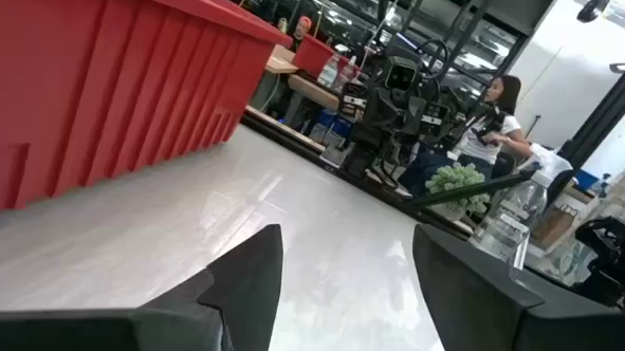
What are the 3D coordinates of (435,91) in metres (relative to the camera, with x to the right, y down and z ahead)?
(0.210, -0.144, 0.585)

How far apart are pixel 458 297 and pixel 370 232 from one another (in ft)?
1.560

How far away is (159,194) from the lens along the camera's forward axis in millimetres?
383

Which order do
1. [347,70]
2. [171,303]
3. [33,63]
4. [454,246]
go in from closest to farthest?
[171,303] → [454,246] → [33,63] → [347,70]

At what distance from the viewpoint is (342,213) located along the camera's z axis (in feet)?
1.853

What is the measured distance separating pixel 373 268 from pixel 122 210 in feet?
0.994

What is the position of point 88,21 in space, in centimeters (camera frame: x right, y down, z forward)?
(-14.4, -9.8, 22.0)

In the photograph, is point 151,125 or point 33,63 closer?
point 33,63

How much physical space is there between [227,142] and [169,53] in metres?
0.308

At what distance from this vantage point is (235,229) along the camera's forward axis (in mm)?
387

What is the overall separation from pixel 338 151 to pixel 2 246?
64.8 cm

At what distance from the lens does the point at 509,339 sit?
60mm

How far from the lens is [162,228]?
0.334 metres

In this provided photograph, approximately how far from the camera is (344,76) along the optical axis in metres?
2.217

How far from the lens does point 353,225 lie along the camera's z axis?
0.537 metres

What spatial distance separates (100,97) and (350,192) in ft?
1.554

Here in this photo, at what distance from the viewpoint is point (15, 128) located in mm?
217

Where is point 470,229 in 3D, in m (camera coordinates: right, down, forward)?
(0.358, 0.124, 0.769)

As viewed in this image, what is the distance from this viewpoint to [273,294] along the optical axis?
93 millimetres

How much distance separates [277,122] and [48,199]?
22.94 inches

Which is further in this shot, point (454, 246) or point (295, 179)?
point (295, 179)

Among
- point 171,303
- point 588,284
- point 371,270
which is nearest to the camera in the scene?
point 171,303

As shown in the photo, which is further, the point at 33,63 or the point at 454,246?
the point at 33,63
